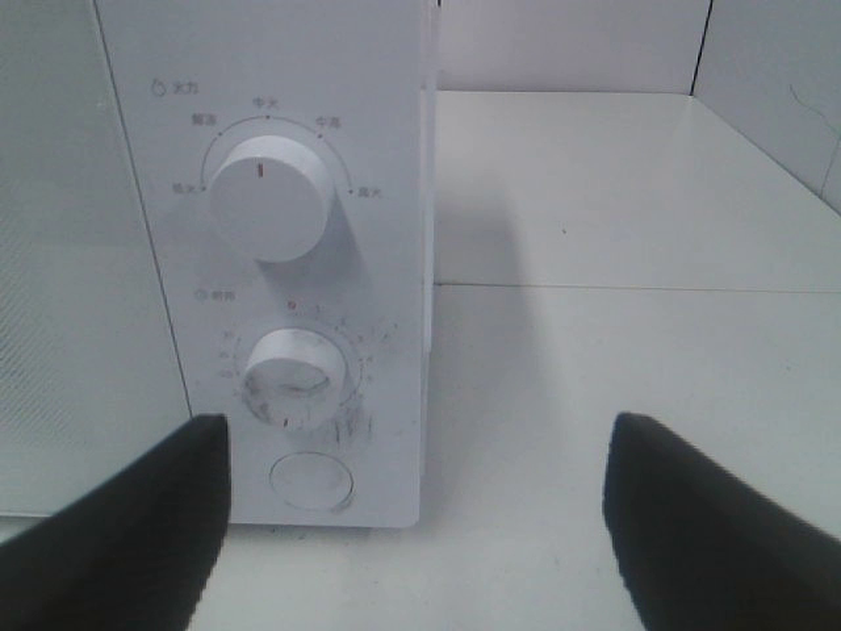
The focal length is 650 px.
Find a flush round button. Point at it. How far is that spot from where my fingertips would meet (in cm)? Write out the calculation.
Where the fingertips would meet: pixel (421, 461), depth ~ 12.0 cm
Flush round button: pixel (310, 480), depth ~ 28.5 cm
Forward = object depth - fingertip depth = 28.5 - 12.0 = 16.5 cm
Right of the fingertips ~ -4.8 cm
Down from the fingertips ~ 5.1 cm
Straight-line distance = sqrt(forward**2 + right**2 + down**2) = sqrt(16.5**2 + (-4.8)**2 + 5.1**2) = 17.9 cm
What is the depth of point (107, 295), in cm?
24.1
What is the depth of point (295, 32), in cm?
19.2
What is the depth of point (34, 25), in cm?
19.4
